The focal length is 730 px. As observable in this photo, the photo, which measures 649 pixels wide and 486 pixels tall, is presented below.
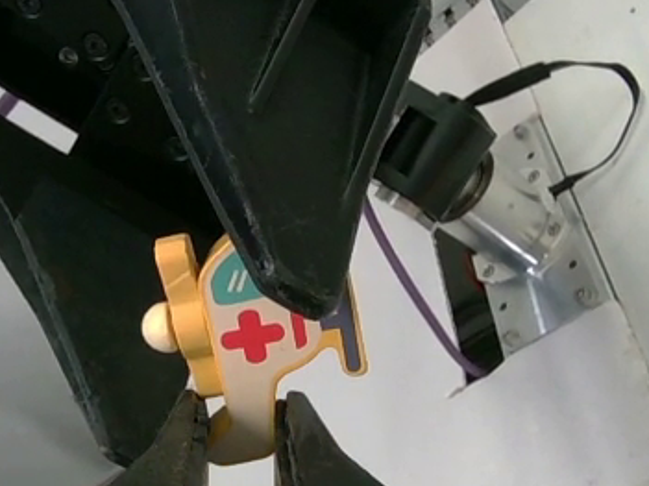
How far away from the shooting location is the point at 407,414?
0.583m

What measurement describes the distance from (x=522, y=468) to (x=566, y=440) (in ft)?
0.118

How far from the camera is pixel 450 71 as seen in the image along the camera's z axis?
0.756 meters

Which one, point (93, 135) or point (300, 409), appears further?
point (93, 135)

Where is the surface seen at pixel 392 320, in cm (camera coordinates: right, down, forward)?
(5.9, 6.9, 64.9)

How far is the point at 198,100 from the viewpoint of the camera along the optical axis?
130mm

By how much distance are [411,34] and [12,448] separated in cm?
151.3

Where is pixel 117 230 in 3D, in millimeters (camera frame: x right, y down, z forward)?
(-50, -3, 174)

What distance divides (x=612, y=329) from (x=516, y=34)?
33.6 cm

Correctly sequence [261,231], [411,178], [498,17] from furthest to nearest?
1. [498,17]
2. [411,178]
3. [261,231]

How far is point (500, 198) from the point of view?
519 mm

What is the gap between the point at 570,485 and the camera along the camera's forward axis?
453mm

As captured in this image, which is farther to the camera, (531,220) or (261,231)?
(531,220)

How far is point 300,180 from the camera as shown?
131mm

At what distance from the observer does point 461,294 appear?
1.958 ft

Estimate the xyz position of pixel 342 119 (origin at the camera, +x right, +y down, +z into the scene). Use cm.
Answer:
(0.3, -2.4, 14.6)

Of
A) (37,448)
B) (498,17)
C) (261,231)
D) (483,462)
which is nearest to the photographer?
(261,231)

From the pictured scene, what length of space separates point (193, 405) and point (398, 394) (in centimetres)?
49.1

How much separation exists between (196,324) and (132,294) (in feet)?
0.127

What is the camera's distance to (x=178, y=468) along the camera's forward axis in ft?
0.315

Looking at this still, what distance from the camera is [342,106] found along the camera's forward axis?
0.486 ft

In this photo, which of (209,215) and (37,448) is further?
(37,448)

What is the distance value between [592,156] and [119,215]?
46.8 centimetres
